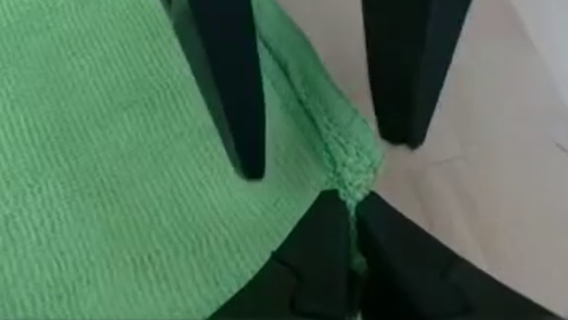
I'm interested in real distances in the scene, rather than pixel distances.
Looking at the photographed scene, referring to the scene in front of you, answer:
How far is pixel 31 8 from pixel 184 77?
0.054m

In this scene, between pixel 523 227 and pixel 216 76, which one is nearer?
pixel 216 76

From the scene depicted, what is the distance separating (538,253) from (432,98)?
8.3 centimetres

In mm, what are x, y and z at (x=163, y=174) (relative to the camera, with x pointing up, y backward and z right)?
(-4, -149, -34)

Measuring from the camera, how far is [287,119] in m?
0.156

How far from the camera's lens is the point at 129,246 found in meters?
0.141

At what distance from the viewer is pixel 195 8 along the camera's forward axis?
0.091 meters

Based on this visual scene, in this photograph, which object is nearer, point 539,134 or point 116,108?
point 116,108

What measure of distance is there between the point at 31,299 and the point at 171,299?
0.112 ft

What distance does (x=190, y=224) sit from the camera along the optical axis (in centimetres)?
14.4

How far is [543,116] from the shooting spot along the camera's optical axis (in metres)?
0.184

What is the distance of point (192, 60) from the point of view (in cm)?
10.0

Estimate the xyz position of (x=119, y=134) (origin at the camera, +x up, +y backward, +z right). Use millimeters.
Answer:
(8, -152, -47)

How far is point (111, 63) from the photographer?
160 mm

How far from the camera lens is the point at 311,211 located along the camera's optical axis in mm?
94

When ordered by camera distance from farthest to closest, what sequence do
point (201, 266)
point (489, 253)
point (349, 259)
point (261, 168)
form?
1. point (489, 253)
2. point (201, 266)
3. point (261, 168)
4. point (349, 259)

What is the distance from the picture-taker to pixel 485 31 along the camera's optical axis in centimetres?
19.6

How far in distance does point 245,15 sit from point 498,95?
12.4 cm

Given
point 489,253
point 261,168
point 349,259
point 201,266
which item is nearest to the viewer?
point 349,259

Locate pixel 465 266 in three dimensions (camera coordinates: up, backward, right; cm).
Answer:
(-1.5, -7.2, 2.5)

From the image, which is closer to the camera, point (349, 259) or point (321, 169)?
point (349, 259)
